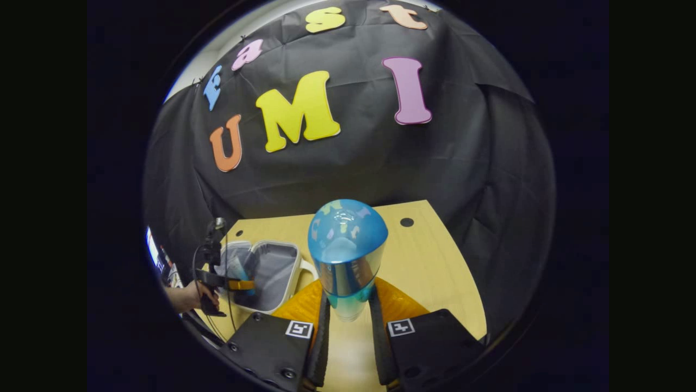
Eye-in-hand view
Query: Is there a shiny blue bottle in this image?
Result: Yes.
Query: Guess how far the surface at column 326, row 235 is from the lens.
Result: 7.6 centimetres.
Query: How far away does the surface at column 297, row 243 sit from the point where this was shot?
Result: 72.2 centimetres.
